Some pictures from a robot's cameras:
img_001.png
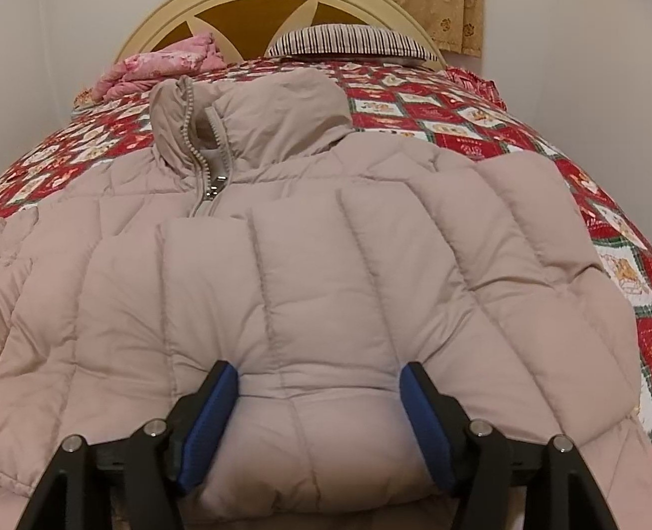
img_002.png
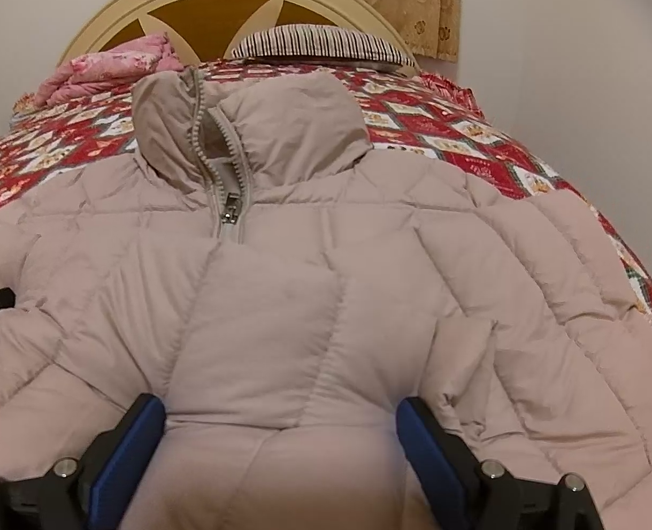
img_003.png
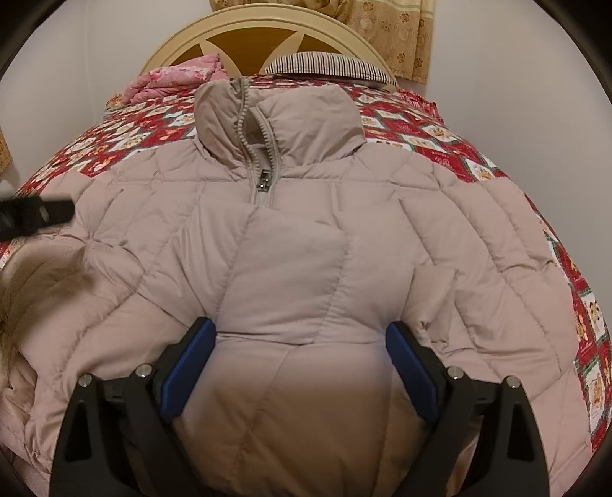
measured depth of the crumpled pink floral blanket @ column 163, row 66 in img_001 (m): 0.901
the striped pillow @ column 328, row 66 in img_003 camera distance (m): 0.825
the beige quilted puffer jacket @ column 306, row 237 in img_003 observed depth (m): 0.119
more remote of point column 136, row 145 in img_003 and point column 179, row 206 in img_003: point column 136, row 145 in img_003
